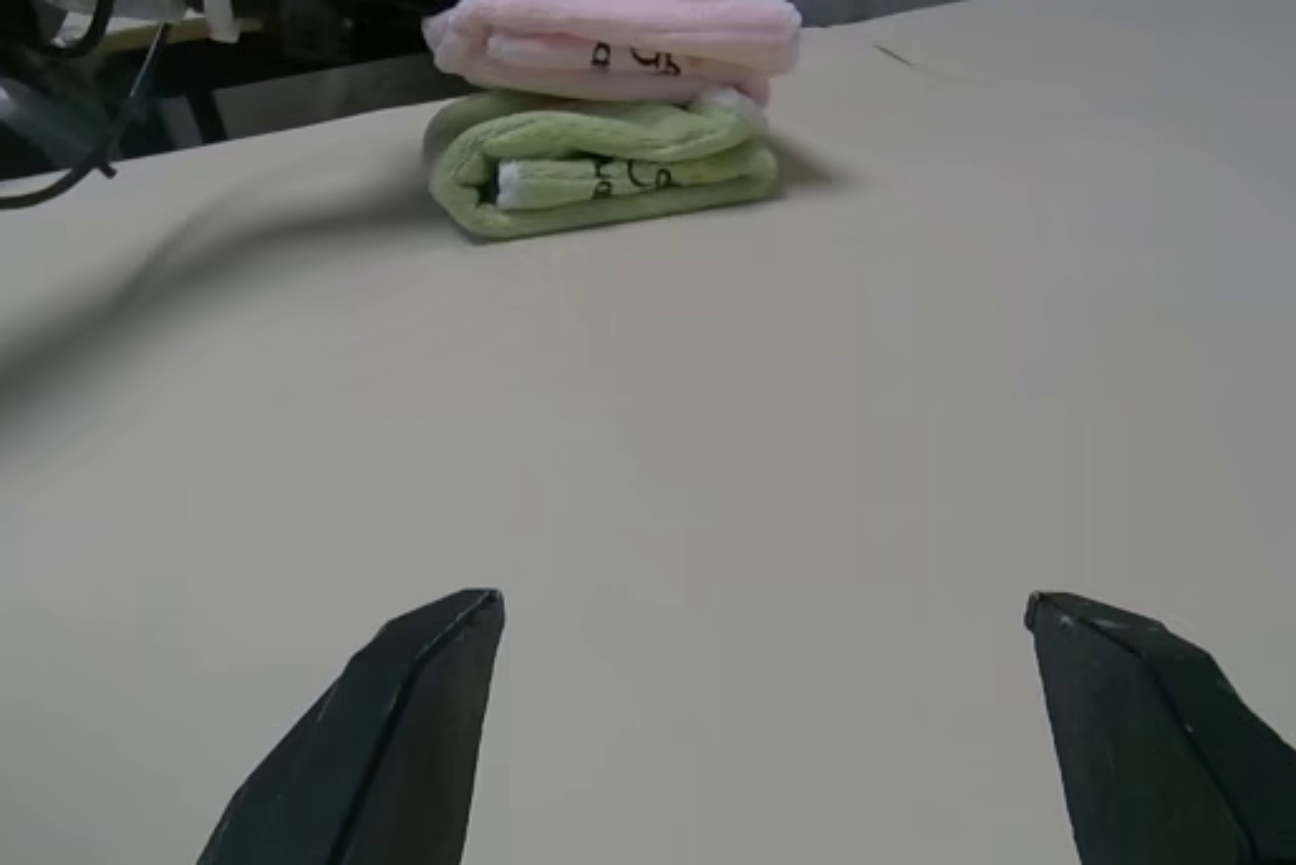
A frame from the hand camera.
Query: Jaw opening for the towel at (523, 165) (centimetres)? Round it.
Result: Probably around 6 centimetres.
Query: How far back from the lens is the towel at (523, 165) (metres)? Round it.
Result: Around 0.48 metres.
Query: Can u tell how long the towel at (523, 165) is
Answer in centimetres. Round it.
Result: Looks like 17 centimetres.
